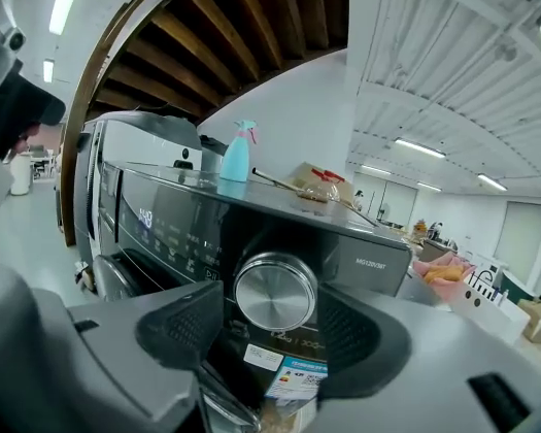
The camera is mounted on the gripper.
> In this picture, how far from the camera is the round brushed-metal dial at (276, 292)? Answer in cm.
9.9
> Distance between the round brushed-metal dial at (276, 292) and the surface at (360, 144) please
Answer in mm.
5210
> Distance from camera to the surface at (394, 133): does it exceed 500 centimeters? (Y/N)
N
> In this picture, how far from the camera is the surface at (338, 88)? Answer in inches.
50.9
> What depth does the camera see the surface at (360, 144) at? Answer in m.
3.977
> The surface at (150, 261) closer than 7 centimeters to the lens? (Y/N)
N
